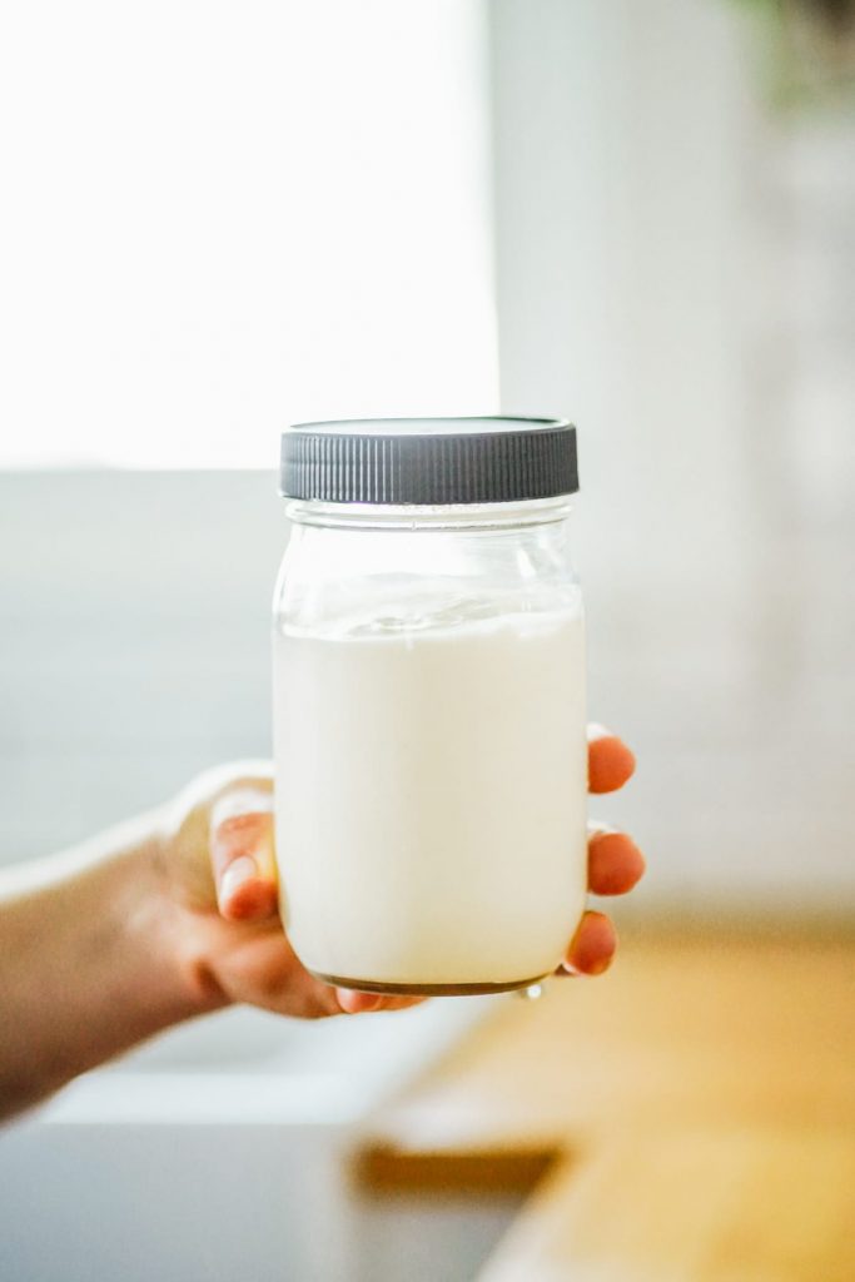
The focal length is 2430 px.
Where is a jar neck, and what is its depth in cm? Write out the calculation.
Pixel: (430, 516)
Endpoints: (288, 516), (568, 513)
Size in pixels = √((568 - 288)² + (516 - 513)²) = 280 px
Real size ≈ 7.2 cm
Distance from the camera = focal length × real size / size in pixels = 2430 × 7.2 / 280 = 62.5 cm
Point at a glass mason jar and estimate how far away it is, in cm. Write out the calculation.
Pixel: (431, 702)
Endpoints: (427, 422), (431, 992)
Size in pixels = √((431 - 427)² + (992 - 422)²) = 570 px
Real size ≈ 14.9 cm
Distance from the camera = focal length × real size / size in pixels = 2430 × 14.9 / 570 = 63.5 cm
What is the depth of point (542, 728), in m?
0.640
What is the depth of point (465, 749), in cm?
62.5
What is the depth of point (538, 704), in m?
0.638
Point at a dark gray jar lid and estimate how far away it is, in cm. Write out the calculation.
Pixel: (430, 461)
Endpoints: (281, 466), (576, 458)
Size in pixels = √((576 - 281)² + (466 - 458)²) = 295 px
Real size ≈ 7.4 cm
Distance from the camera = focal length × real size / size in pixels = 2430 × 7.4 / 295 = 61.0 cm
